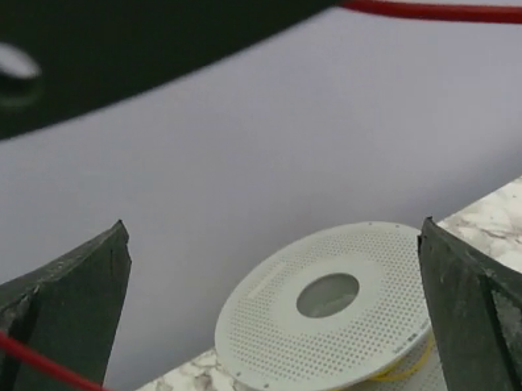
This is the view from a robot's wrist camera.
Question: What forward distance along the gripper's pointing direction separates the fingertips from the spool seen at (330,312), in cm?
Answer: 10.4

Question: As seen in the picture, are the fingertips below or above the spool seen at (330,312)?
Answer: above

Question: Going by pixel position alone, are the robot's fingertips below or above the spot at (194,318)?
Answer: above

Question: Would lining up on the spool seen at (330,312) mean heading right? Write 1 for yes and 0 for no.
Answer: 1

